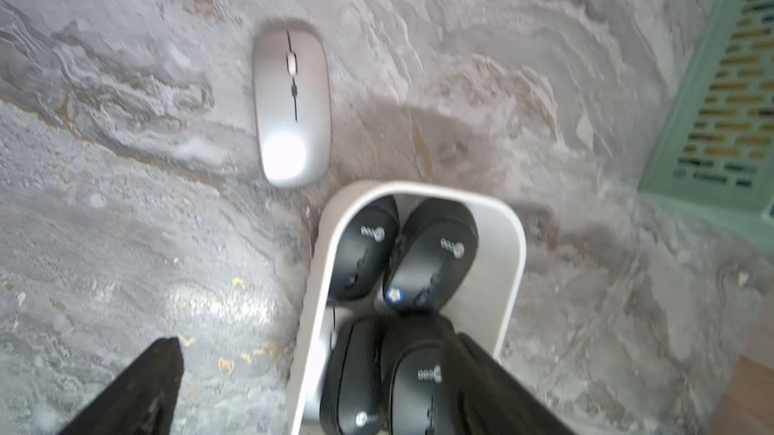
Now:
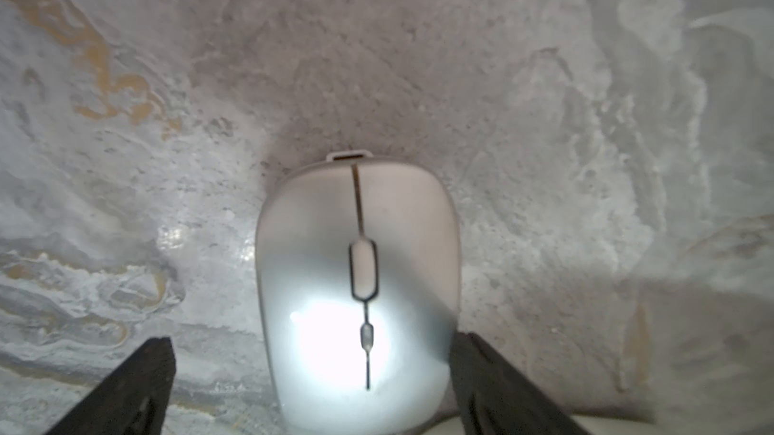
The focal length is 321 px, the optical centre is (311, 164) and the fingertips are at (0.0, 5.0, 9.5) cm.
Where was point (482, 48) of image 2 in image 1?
[329, 0]
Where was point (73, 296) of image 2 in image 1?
[160, 101]
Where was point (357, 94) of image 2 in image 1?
[288, 13]
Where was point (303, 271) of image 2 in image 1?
[270, 62]
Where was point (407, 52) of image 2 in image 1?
out of view
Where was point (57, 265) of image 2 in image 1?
[156, 82]
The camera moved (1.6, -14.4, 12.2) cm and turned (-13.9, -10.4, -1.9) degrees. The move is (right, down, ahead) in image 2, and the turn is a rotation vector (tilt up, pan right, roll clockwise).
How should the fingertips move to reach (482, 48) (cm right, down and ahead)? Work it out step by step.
Same point in image 1: (329, 0)
Lens distortion: small, but non-square pixels can throw off triangulation
Depth by eye ~ 8.2 cm
Right of the camera ~ 4.4 cm
Down from the camera ~ -2.8 cm
From the fingertips = (right, down, depth) - fingertips = (4.4, -2.8, 8.2) - (0.0, 5.0, 9.5) = (4.4, -7.8, -1.3) cm
Is that point where the fingertips would close? no
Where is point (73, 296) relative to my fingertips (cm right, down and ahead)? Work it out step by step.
Same point in image 1: (160, 101)
Lens distortion: small
Corrected for the turn = (160, 101) rotated by (13.9, 10.4, 1.9) degrees = (221, 17)
Disparity in y = 17 - 296 = -279 px
Pixels from centre = 17 - 164 = -147 px
Depth = (focal length * move down - pixels from centre * move ahead) / disparity = (321 * (-14.4) - (-147) * 12.2) / (-279) = (-4622.4 - (-1793.4)) / (-279) = -2829 / (-279) = 10.1 cm
Right of the camera ~ -7.5 cm
Down from the camera ~ 3.9 cm
From the fingertips = (right, down, depth) - fingertips = (-7.5, 3.9, 10.1) - (0.0, 5.0, 9.5) = (-7.5, -1.1, 0.6) cm
Is that point where the fingertips would close? no
